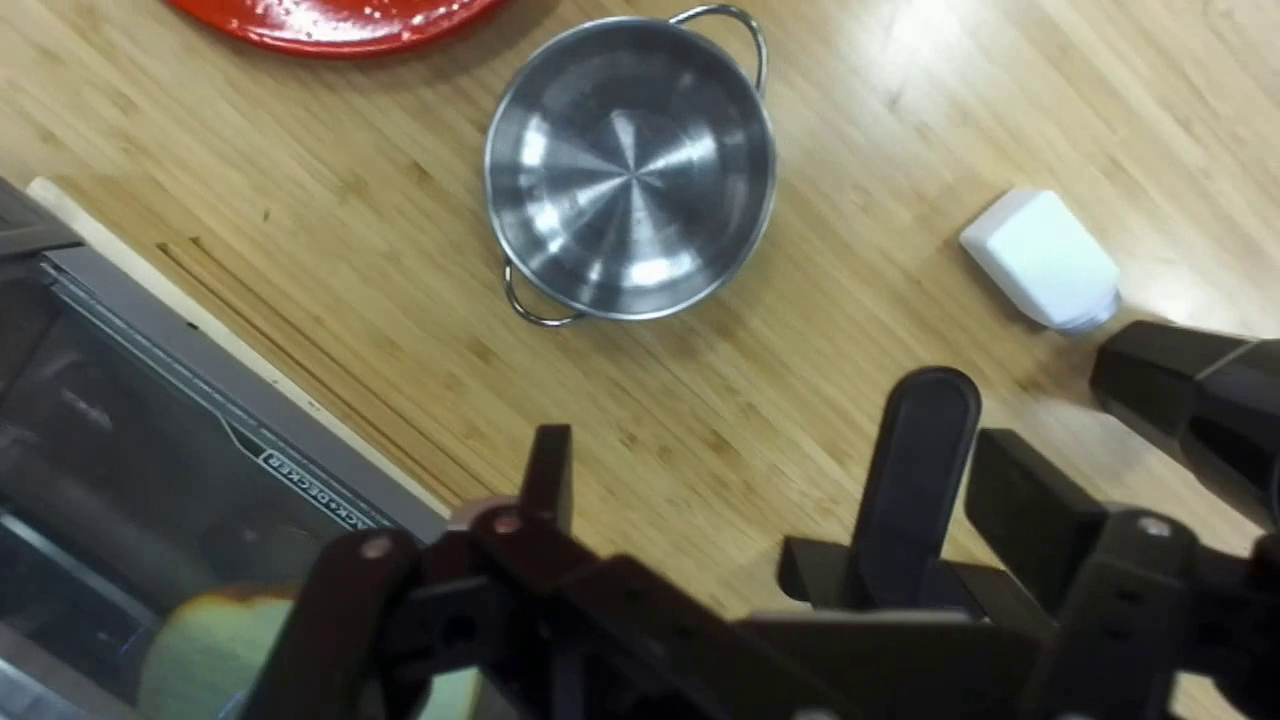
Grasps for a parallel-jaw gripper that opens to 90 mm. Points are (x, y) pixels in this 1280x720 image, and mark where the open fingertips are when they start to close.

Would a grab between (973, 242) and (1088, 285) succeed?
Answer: No

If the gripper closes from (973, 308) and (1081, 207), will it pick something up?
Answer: Yes

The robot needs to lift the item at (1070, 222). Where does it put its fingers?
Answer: [[980, 308], [1085, 219]]

